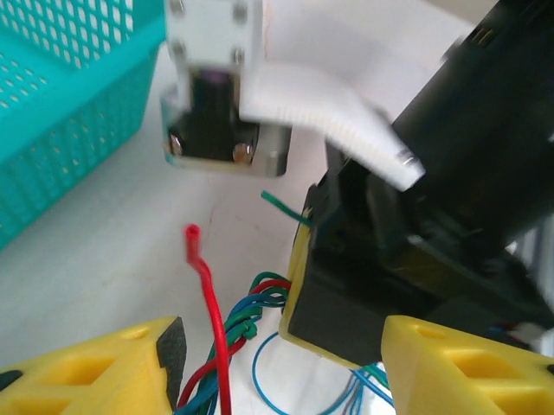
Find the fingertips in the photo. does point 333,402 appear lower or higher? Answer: lower
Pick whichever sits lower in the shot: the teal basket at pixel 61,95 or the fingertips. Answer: the fingertips
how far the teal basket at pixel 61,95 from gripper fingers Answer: 13.7 centimeters
